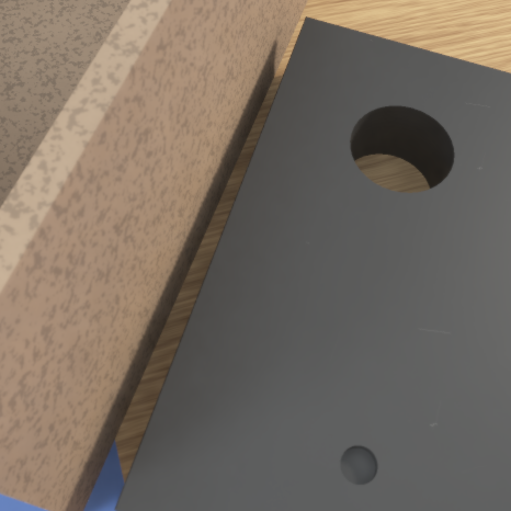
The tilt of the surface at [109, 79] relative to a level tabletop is 0 deg.
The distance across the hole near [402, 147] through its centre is 43 mm.
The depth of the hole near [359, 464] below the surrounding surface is 4 mm.
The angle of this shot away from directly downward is 26 deg.
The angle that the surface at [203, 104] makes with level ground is 90 deg.
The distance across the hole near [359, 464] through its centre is 12 mm.
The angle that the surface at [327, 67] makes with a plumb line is 90 deg.
